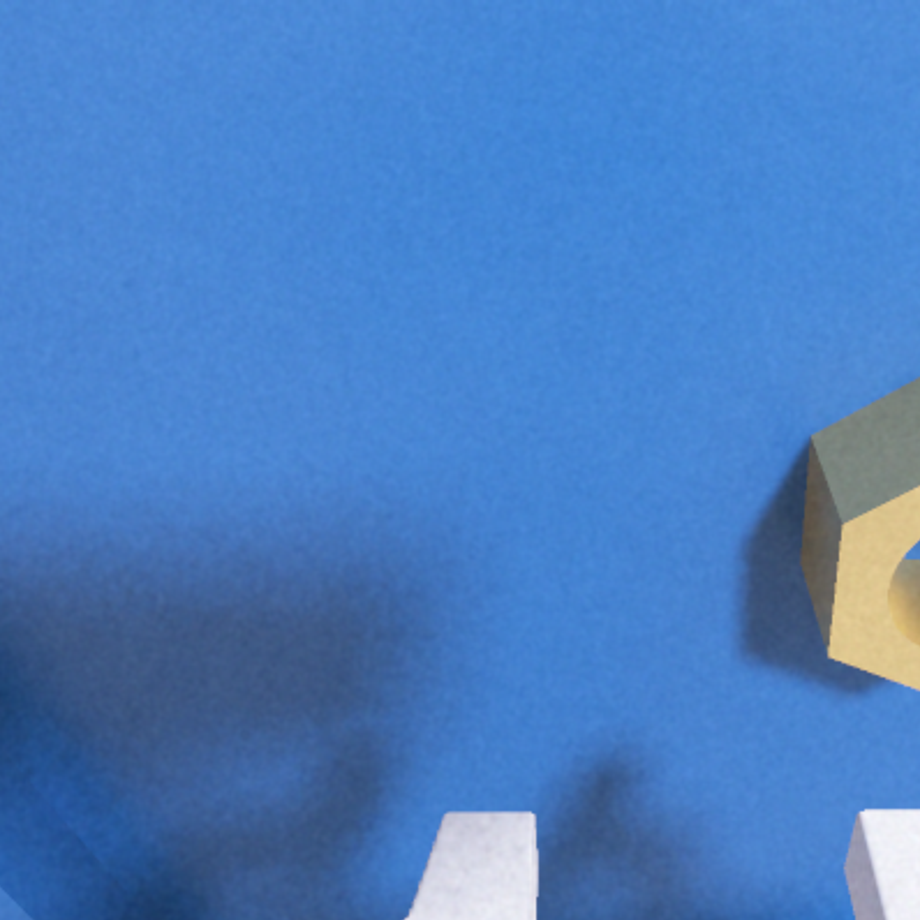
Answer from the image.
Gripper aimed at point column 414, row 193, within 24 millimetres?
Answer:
Nope
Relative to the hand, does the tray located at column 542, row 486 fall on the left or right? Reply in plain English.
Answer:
Pretty sure it's left.
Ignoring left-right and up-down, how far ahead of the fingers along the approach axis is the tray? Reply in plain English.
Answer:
Approx. 58 millimetres.
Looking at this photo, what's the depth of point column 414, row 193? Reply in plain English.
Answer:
The camera is 121 millimetres from point column 414, row 193.
